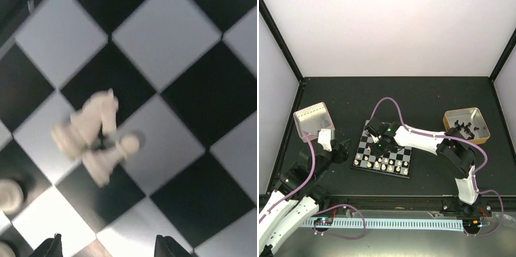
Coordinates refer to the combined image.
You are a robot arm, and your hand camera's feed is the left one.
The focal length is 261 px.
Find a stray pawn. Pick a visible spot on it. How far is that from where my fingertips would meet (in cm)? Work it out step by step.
Where the fingertips would meet: at (108, 250), depth ≈ 9.6 cm
Stray pawn: at (107, 159), depth ≈ 10.8 cm
Ahead = object depth − fingertip depth = 10.8 − 9.6 = 1.2 cm
Right of the fingertips ≈ 0.0 cm
Down from the fingertips ≈ -3.4 cm
Total distance = √(ahead² + right² + down²) = √(1.2² + 0.0² + (-3.4)²) = 3.6 cm
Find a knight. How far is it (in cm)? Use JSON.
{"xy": [89, 122], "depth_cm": 10.8}
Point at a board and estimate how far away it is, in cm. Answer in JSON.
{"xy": [236, 152], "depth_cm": 10.6}
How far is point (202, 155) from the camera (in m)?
0.11
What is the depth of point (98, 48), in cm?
11.2
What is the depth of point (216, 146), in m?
0.11
